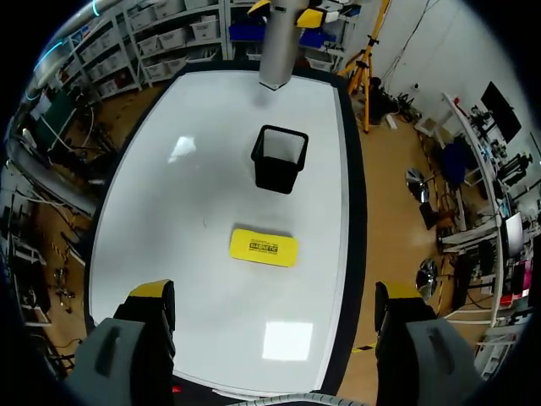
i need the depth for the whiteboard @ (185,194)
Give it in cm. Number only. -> 33.0
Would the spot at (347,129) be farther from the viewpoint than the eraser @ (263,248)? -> yes
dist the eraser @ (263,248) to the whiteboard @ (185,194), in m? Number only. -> 0.194
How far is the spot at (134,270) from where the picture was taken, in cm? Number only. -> 26.9
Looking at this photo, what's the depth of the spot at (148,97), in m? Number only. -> 1.474
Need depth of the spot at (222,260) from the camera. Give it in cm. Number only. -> 29.6
